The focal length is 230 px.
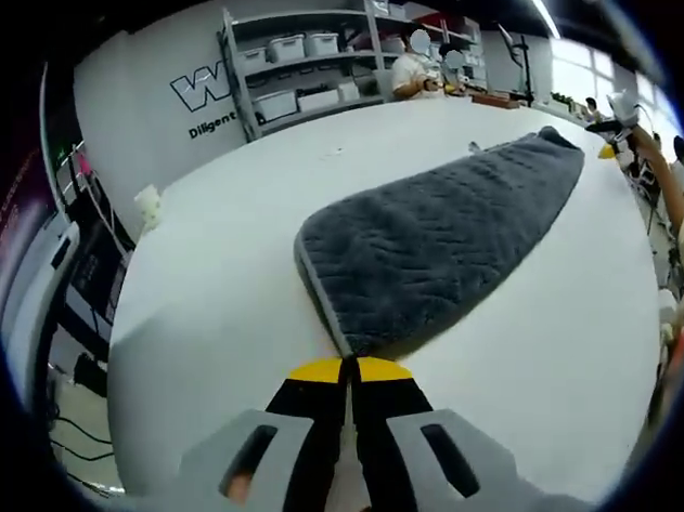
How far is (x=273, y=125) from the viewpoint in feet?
5.960

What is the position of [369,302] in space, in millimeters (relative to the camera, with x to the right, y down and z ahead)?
(17, 29, 140)

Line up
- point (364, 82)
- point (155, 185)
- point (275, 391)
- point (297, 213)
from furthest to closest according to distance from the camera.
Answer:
point (364, 82), point (155, 185), point (297, 213), point (275, 391)

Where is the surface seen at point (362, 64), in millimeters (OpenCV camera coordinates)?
(261, -2618, 2317)

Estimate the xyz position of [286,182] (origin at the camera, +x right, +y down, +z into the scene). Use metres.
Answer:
(-0.090, -0.119, 0.352)

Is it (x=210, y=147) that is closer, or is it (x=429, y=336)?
(x=429, y=336)

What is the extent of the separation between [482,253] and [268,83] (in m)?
2.778

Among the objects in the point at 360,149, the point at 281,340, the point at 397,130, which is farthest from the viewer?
the point at 397,130

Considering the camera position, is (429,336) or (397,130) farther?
(397,130)

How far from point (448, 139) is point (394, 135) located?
12.3cm

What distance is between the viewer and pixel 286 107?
6.256 ft

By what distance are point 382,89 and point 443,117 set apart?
1.269 metres

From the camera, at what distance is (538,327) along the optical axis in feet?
0.346

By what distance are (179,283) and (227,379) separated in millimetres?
152

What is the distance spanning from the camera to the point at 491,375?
96 mm

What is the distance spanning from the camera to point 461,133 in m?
0.433

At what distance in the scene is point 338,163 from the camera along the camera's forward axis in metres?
0.369

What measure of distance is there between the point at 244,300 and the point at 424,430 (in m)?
0.165

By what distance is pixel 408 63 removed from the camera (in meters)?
1.139

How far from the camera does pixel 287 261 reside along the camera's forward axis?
204 mm

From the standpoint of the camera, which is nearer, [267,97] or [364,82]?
[267,97]

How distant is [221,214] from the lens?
0.320 meters

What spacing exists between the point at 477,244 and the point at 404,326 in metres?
0.086
